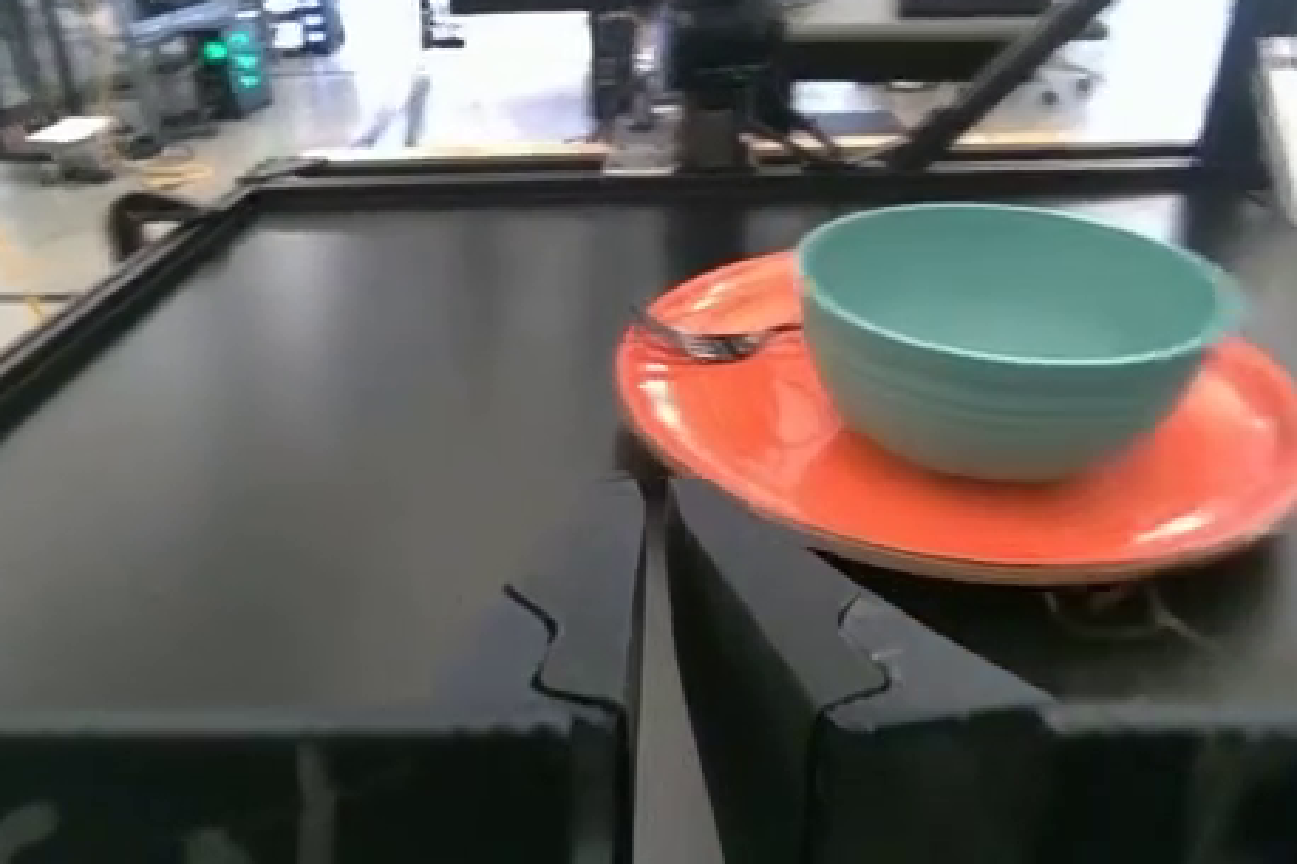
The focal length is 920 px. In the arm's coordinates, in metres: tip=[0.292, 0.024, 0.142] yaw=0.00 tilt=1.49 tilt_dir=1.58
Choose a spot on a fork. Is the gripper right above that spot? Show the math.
Fork: pixel (715, 349)
Where the gripper would land: below the image
Error right in the image ≈ 0.047 m
Error up in the image ≈ 0.298 m
Image right, in the arm's axes = (cos(yaw), sin(yaw)) = (cos(0.00), sin(0.00)) = (1.000, 0.000)
Image up, in the arm's axes = (-sin(yaw), cos(yaw)) = (0.000, 1.000)
Move = error right × image right + error up × image up = 0.047 × (1.000, 0.000) + 0.298 × (0.000, 1.000) = (0.047, 0.298) m
Goal = tip + move = (0.292, 0.024) + (0.047, 0.298) = (0.339, 0.322) m
Distance to move = √(0.047² + 0.298²) = 0.302 m
Lined up (within 0.02 m)? 0.302 ≥ 0.02, so no
